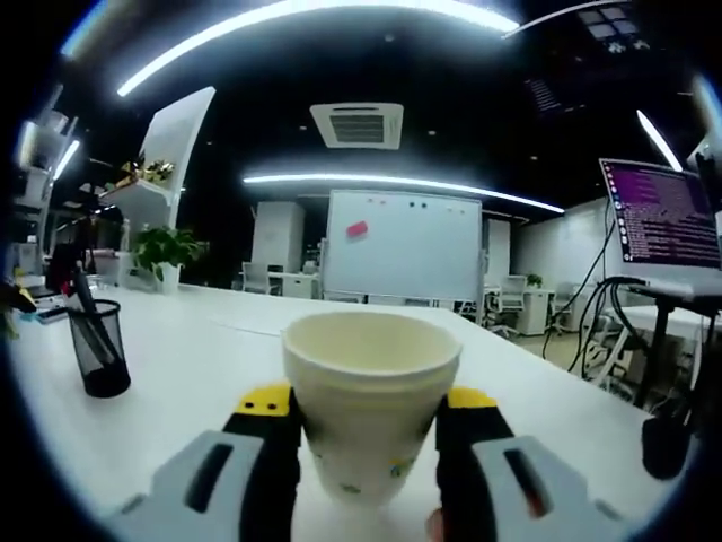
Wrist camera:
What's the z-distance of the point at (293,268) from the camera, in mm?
About 5937 mm
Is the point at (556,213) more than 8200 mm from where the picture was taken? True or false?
False
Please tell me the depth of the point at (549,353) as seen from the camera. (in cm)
About 227.0 cm
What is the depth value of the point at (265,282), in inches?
About 125.1 in
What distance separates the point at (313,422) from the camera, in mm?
About 73 mm
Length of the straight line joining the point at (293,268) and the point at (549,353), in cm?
About 574.5 cm
